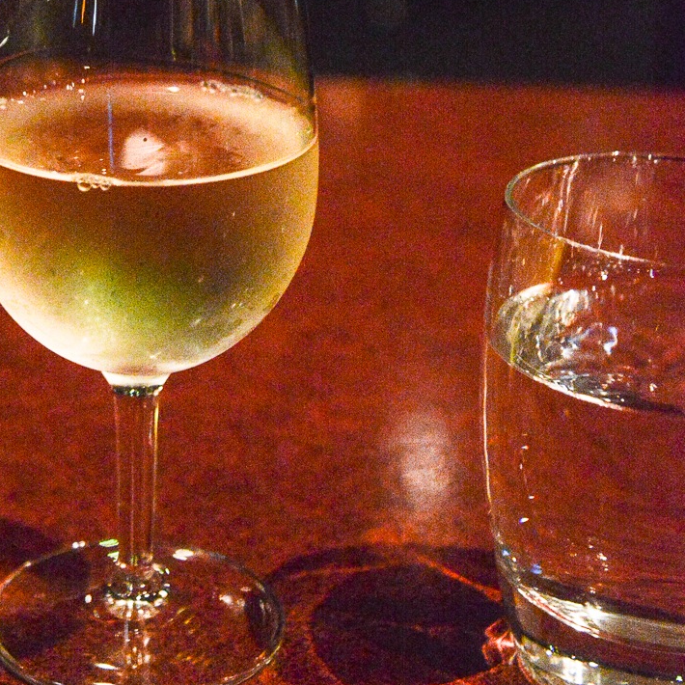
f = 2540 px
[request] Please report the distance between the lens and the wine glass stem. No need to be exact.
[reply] It's 56 centimetres away.
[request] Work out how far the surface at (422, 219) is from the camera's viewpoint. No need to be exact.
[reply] Somewhere near 78 centimetres.
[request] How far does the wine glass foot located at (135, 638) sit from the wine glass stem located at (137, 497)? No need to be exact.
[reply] Roughly 3 centimetres.
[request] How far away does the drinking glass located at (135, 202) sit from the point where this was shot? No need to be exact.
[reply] I'd estimate 53 centimetres.
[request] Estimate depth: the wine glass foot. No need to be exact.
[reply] Around 54 centimetres.
